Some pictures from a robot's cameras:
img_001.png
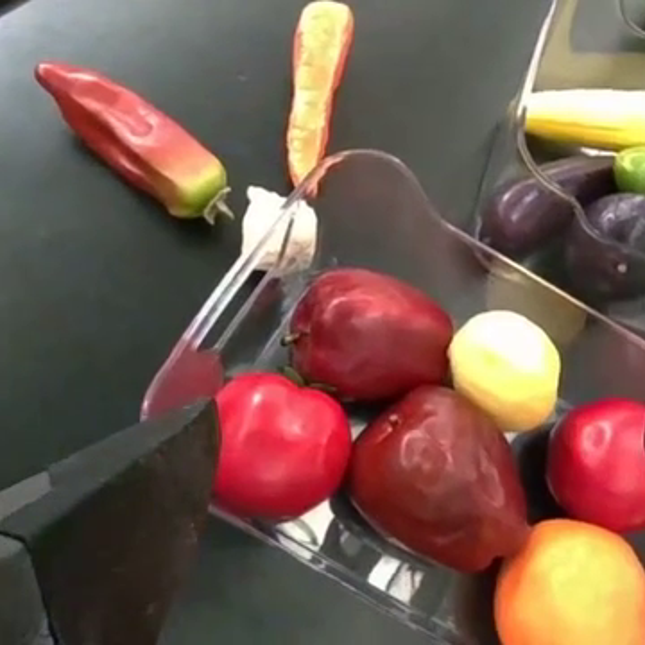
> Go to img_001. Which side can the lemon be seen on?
Right
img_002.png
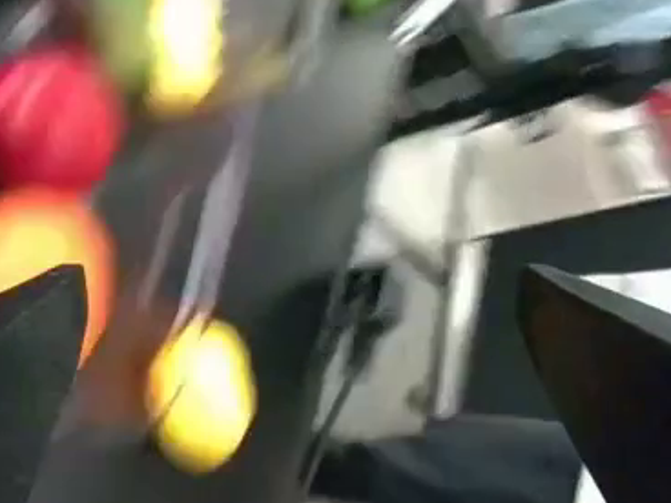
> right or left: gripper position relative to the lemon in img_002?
Right
